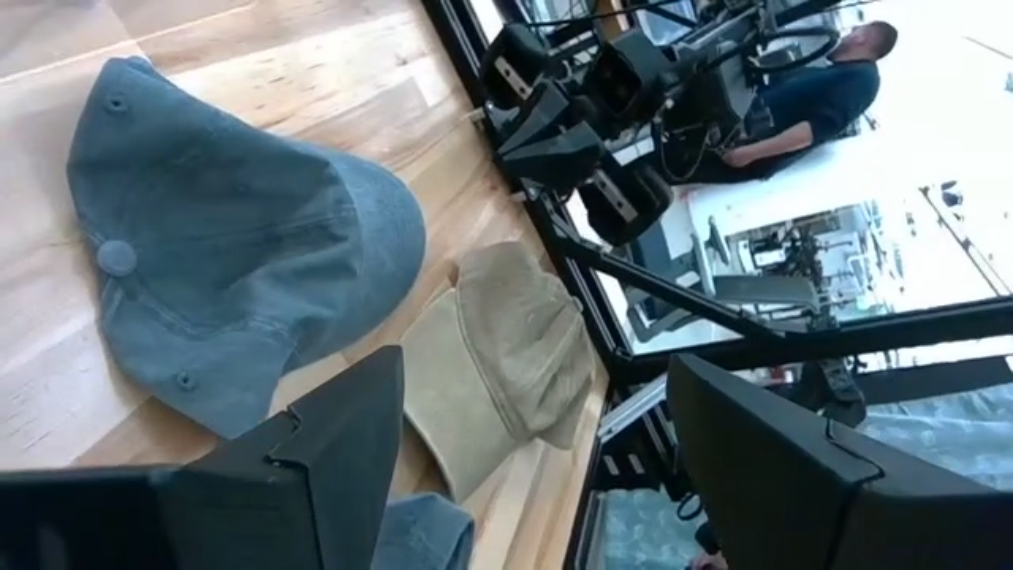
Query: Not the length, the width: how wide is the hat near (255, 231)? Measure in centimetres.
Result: 18 centimetres
